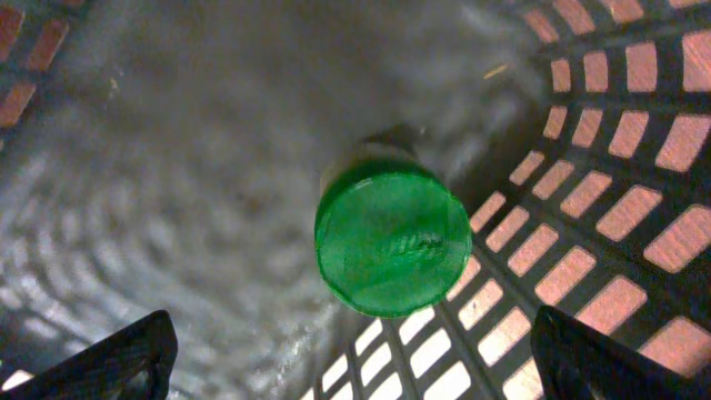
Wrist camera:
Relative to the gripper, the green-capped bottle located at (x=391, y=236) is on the right.
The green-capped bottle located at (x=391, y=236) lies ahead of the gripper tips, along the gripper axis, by 2.1 in.
